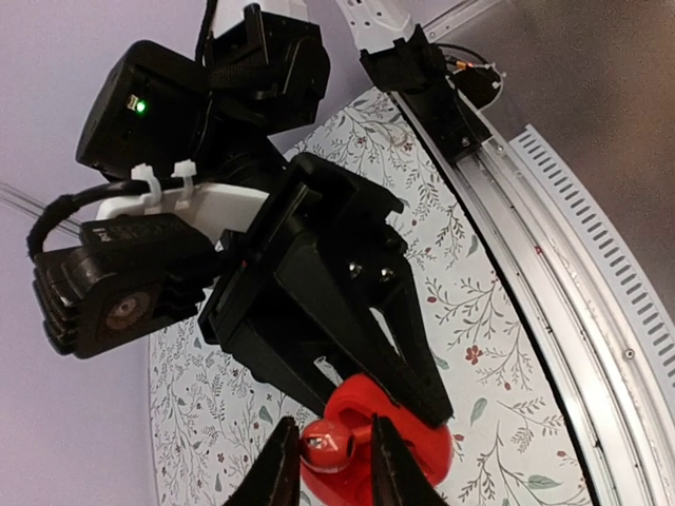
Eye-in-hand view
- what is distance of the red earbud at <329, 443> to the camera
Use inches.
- about 3.8 inches
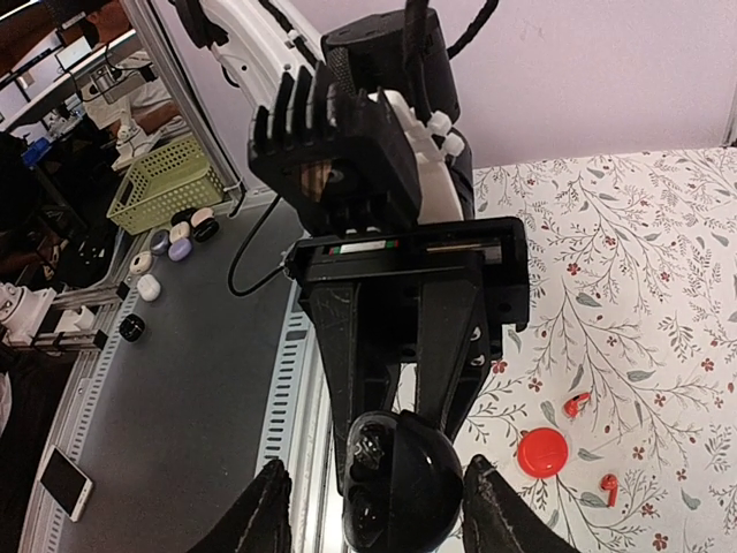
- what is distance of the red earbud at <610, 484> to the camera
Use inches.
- about 11.0 inches
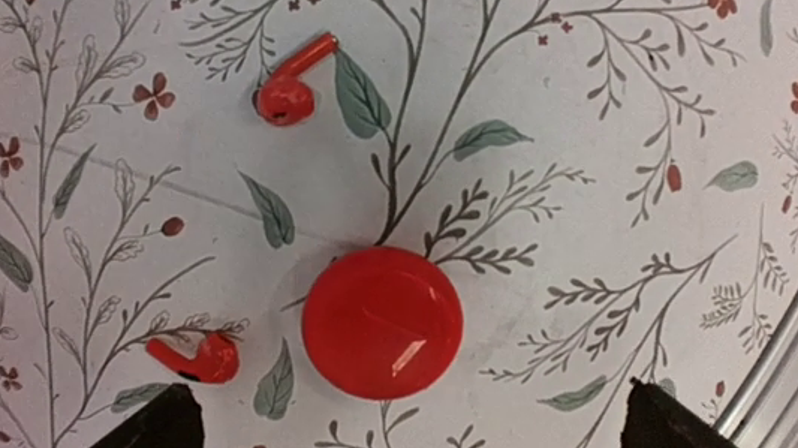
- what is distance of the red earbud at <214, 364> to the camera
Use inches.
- about 5.6 inches
